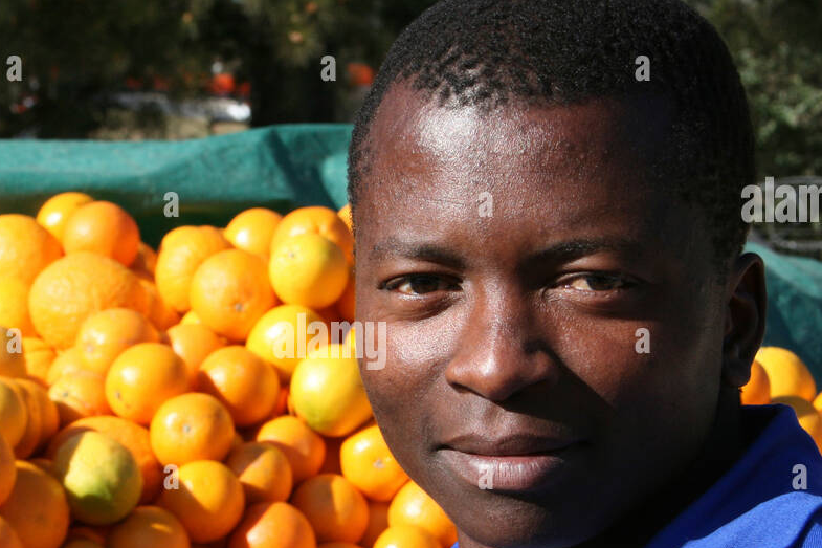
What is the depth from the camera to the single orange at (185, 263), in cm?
393.2
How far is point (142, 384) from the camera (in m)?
3.389
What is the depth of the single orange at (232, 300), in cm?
375.2
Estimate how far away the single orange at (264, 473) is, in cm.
337.9
